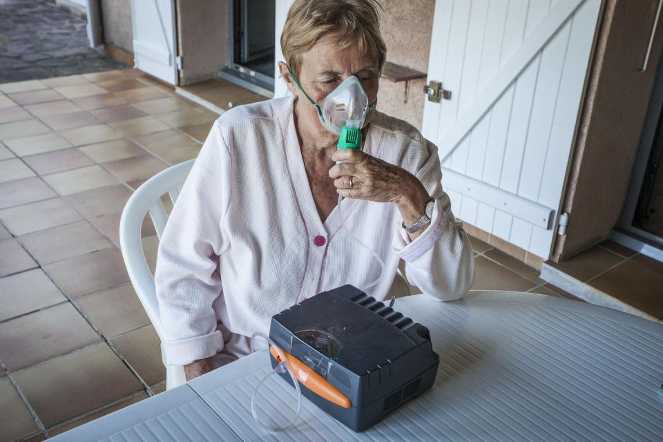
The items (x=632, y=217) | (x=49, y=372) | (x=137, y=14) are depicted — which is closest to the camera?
(x=49, y=372)

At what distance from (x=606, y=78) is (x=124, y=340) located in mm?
2139

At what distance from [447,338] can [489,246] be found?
6.78 feet

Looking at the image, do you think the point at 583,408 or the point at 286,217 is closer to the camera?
the point at 583,408

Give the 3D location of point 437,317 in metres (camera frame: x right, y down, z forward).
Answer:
(0.21, 0.19, 1.27)

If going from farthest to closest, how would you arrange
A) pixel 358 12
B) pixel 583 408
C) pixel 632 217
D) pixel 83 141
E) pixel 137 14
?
1. pixel 137 14
2. pixel 83 141
3. pixel 632 217
4. pixel 358 12
5. pixel 583 408

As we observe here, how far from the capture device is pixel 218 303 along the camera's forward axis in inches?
57.1

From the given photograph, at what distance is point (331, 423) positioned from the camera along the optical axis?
38.3 inches

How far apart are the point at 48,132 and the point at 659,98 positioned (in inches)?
145

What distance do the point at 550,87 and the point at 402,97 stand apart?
3.31ft

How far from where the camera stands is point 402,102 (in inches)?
137

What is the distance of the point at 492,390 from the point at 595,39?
1842 millimetres

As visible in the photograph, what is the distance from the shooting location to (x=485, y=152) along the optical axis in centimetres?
298

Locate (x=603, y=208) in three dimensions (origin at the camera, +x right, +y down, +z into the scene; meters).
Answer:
(1.27, -0.06, 2.96)

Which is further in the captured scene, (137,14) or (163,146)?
(137,14)

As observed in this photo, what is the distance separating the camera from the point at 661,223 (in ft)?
10.0

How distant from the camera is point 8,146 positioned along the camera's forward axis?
407 cm

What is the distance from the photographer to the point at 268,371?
3.53 ft

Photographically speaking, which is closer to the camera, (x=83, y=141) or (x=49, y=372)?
(x=49, y=372)

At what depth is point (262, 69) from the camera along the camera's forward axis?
5.41 metres

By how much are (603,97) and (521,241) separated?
74 centimetres

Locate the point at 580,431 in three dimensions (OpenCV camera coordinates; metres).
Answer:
(0.38, 0.33, 0.98)

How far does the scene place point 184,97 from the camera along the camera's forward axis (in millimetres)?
5199
